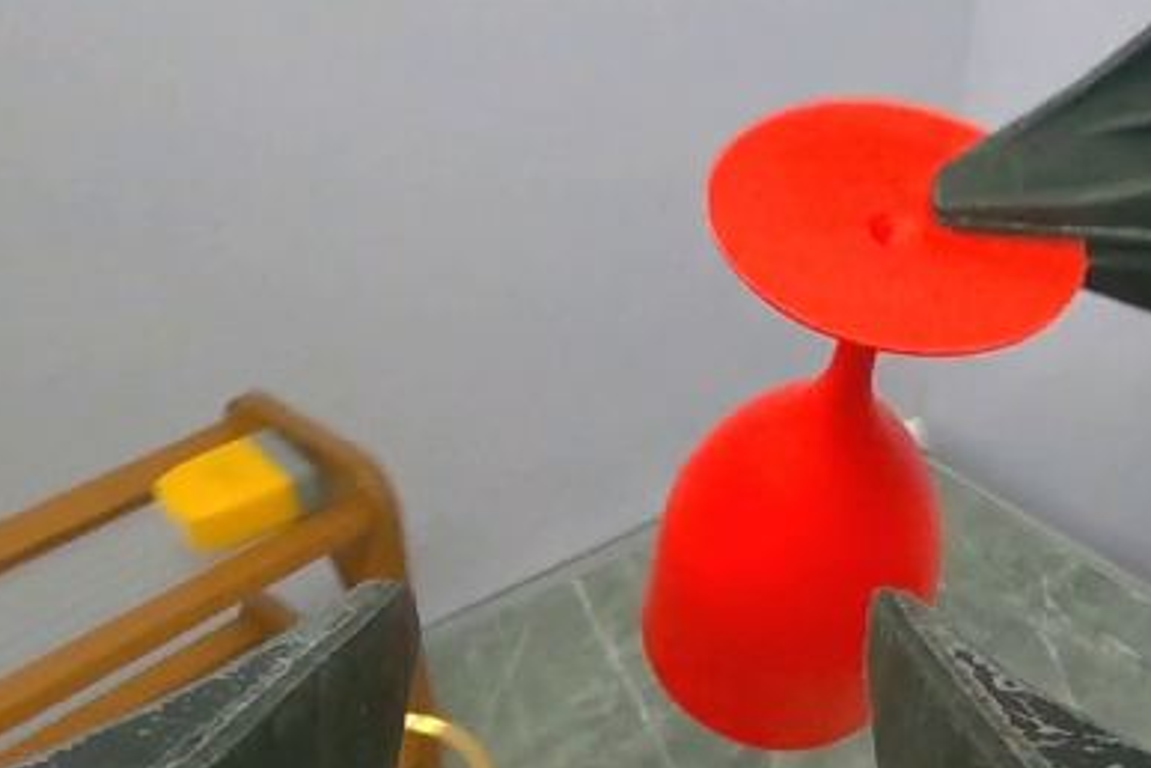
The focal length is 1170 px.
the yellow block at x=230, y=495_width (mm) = 44
